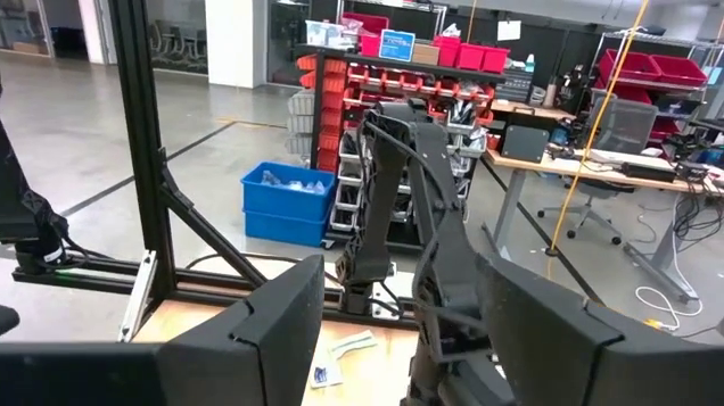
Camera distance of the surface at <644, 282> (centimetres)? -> 267.7 centimetres
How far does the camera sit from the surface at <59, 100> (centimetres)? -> 484.9 centimetres
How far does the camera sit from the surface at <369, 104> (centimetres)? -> 233.2 centimetres
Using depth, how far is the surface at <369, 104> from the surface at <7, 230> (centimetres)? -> 195.3 centimetres
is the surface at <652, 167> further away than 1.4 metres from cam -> yes
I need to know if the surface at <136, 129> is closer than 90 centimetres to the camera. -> yes
